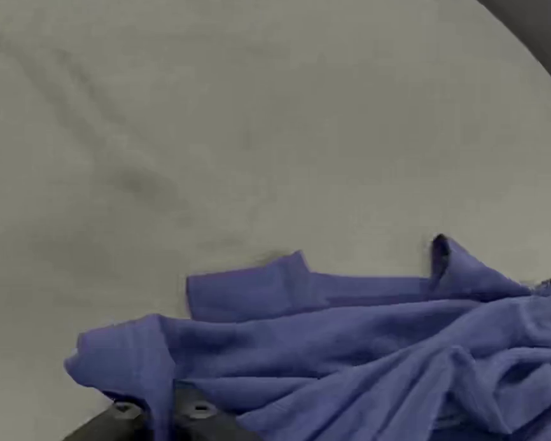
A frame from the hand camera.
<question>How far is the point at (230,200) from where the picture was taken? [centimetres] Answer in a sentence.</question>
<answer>The point at (230,200) appears at a camera distance of 20.9cm.</answer>
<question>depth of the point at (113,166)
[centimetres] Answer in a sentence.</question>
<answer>The estimated depth of the point at (113,166) from the camera is 19.4cm.</answer>
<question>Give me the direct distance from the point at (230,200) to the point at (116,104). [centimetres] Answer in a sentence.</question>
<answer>The estimated distance from the point at (116,104) to the point at (230,200) is 10.5cm.</answer>
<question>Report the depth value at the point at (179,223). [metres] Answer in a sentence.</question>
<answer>Looking through the camera, the point at (179,223) is about 0.190m away.</answer>
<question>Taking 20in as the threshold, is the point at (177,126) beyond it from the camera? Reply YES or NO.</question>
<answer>NO</answer>
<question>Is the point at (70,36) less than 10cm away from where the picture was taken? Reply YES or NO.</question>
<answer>NO</answer>
